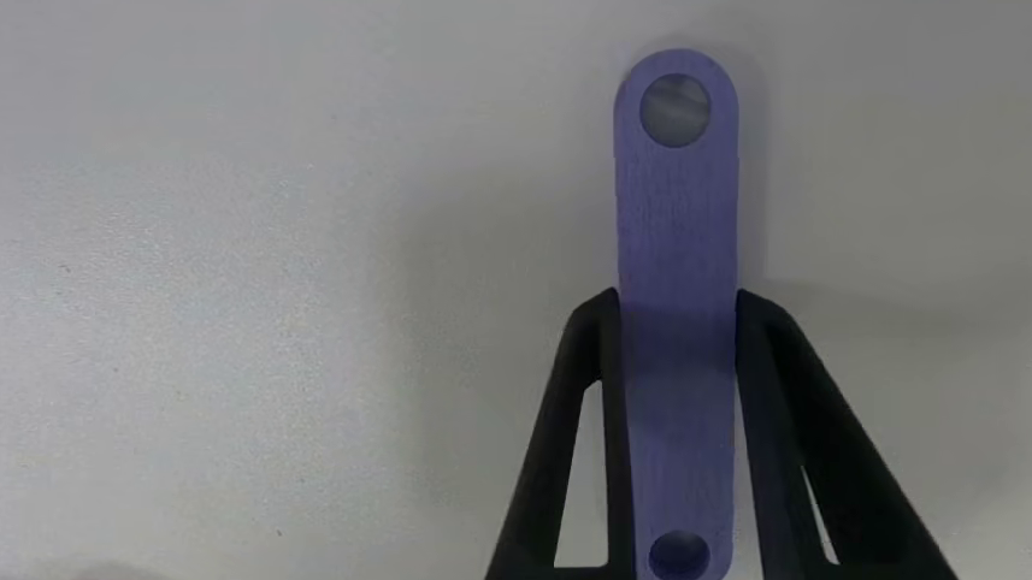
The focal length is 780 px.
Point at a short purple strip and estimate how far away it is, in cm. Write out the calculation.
Position in the image: (674, 226)
Edge pixels: (623, 323), (733, 323)
Apparent span = 733 - 623 = 110 px
Physical span ≈ 1.6 cm
Distance from the camera = focal length · physical span / apparent span = 780 · 1.6 / 110 = 11.3 cm
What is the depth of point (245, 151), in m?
0.115
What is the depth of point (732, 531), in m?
0.126
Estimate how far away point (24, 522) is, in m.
0.135
